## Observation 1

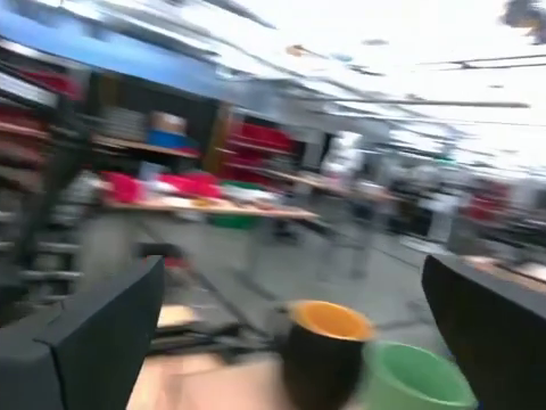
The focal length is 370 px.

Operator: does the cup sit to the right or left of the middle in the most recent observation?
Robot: right
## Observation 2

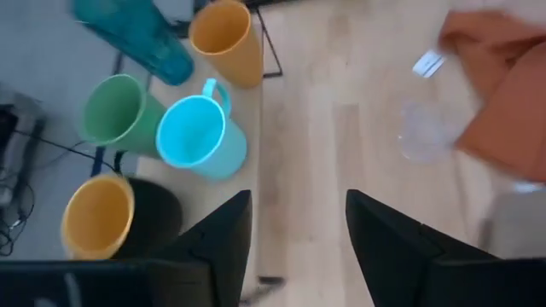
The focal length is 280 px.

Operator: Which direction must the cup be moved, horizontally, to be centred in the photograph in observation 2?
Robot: right
